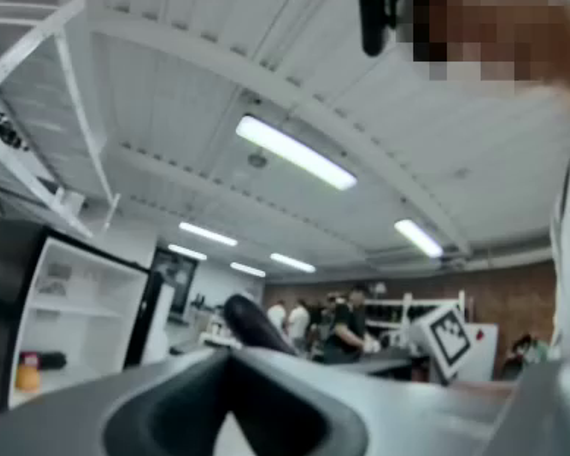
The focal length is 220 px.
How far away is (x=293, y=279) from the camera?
556.2 cm

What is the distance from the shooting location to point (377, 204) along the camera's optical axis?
3059 millimetres

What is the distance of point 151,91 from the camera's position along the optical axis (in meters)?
1.683

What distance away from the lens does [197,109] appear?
192.1 centimetres

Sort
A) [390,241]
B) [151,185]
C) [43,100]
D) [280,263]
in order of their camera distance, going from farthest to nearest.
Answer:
[280,263]
[390,241]
[151,185]
[43,100]

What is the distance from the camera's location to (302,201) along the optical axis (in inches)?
130.96

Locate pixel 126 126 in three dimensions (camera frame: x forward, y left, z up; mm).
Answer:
(2114, 1851, 1293)

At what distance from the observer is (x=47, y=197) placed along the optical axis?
640 millimetres

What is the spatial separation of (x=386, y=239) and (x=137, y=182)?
4.545 meters

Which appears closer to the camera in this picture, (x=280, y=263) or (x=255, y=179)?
(x=255, y=179)

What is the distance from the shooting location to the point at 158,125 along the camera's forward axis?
6.948 ft

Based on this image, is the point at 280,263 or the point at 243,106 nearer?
the point at 243,106

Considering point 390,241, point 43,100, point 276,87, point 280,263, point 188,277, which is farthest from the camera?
point 280,263

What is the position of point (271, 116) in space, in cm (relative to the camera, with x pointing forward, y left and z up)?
(196.6, 8.9, 103.8)

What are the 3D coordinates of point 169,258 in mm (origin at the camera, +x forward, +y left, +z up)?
(4499, 2601, -700)

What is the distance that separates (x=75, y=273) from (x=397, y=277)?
5070mm

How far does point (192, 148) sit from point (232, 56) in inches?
54.22

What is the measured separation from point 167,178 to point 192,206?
1092 mm

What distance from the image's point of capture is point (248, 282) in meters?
5.262

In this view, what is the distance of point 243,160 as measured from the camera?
2.621 metres

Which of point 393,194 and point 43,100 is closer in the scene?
point 43,100

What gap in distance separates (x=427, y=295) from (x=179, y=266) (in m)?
5.025

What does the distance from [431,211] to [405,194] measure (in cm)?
63.4
